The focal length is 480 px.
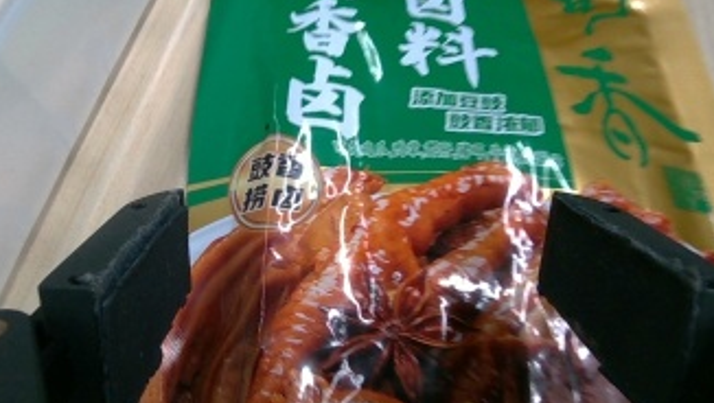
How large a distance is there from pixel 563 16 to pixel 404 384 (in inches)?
5.13

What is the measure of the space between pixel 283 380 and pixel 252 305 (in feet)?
0.060

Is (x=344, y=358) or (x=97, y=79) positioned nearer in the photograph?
(x=344, y=358)

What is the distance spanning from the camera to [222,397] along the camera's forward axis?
10.4 cm

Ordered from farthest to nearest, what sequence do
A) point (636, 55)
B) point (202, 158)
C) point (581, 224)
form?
1. point (636, 55)
2. point (202, 158)
3. point (581, 224)

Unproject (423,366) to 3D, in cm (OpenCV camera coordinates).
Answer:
(1.5, 3.7, 10.9)

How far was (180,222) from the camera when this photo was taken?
8.5 centimetres

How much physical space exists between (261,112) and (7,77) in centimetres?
7.8

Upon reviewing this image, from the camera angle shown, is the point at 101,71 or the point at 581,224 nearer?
the point at 581,224

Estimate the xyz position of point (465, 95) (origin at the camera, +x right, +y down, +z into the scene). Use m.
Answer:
(0.031, -0.031, 0.140)

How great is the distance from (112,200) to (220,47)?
0.057 m

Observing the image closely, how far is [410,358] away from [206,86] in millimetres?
95

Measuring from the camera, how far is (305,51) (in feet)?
0.465

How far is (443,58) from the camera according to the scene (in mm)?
145

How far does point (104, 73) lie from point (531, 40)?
0.437 ft

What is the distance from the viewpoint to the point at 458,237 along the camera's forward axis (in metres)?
0.122

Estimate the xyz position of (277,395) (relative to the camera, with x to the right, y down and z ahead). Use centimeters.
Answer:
(-1.7, 4.2, 10.2)

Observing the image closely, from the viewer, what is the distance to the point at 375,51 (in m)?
0.144

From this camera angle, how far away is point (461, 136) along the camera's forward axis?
5.24 inches

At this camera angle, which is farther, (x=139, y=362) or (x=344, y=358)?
(x=344, y=358)

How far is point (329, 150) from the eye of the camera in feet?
0.422

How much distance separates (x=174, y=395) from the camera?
104 millimetres

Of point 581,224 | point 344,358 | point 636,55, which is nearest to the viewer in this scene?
point 581,224
